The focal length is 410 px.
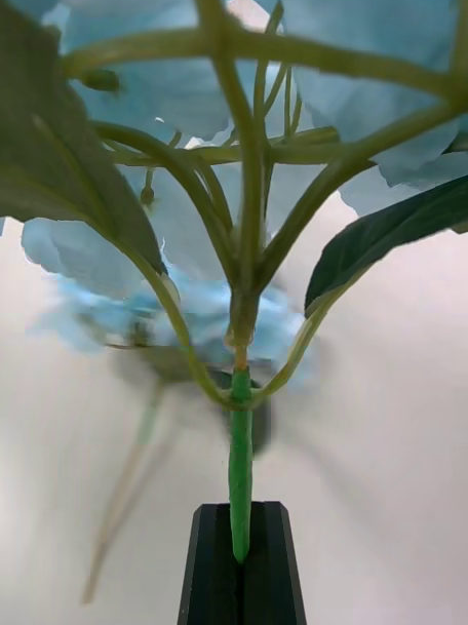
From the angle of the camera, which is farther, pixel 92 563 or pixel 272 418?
pixel 92 563

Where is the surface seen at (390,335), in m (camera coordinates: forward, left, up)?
(0.223, -0.087, -0.013)

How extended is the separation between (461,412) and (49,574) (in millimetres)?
335

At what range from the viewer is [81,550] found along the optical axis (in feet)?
1.022

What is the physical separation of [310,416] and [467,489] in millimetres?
86

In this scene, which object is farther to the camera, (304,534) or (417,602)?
(304,534)

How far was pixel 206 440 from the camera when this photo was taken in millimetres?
270

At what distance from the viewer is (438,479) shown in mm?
203

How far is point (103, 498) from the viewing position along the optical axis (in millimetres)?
307

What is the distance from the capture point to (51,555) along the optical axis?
0.326m

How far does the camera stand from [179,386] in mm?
287

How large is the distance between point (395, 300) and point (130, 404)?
202 mm

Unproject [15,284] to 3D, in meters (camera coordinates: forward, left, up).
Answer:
(0.394, 0.215, 0.027)

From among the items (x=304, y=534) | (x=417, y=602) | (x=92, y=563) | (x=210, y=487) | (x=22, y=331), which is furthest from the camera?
(x=22, y=331)

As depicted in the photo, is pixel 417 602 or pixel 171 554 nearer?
pixel 417 602

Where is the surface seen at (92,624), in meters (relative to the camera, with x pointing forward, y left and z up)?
(0.297, 0.106, -0.234)

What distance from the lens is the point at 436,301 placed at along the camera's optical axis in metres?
0.215

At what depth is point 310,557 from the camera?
22.9 cm

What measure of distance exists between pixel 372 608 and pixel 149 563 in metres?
0.151

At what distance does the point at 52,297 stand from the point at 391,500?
0.313 metres

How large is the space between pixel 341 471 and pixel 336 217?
15.0 cm

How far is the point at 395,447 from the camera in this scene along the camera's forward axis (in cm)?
21.5

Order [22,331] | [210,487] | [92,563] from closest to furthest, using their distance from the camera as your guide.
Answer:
[210,487]
[92,563]
[22,331]
